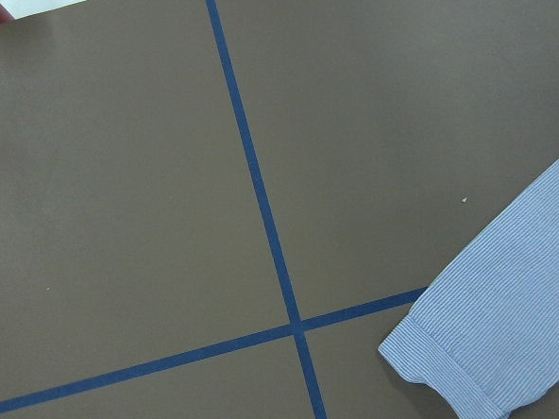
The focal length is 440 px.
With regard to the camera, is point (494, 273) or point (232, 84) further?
point (232, 84)

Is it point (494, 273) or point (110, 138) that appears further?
point (110, 138)

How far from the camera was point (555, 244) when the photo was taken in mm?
406

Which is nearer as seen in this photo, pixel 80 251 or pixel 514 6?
pixel 80 251

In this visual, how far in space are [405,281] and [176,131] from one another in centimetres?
26.8

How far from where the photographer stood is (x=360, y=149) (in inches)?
17.16

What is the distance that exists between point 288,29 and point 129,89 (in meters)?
0.179

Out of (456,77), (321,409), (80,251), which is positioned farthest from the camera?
(456,77)

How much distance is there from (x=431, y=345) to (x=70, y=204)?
36.5 centimetres

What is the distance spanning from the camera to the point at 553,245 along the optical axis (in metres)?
0.405

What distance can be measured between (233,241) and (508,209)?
0.854 feet

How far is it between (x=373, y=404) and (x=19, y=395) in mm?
316

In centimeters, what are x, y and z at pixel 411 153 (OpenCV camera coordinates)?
(12.9, -5.5, 43.3)

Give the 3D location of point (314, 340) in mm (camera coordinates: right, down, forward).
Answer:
(32, 118, 395)

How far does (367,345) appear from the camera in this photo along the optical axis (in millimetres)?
393

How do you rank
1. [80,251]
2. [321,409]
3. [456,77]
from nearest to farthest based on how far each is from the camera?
[321,409] < [80,251] < [456,77]

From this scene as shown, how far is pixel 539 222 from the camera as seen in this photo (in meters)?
0.410

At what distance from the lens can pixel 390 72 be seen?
455mm

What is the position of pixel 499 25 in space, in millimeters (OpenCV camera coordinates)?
(230, -193, 463)

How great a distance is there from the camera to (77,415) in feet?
1.266

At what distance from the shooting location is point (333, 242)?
0.415m

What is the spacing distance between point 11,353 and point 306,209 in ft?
0.996

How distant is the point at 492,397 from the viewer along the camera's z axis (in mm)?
373
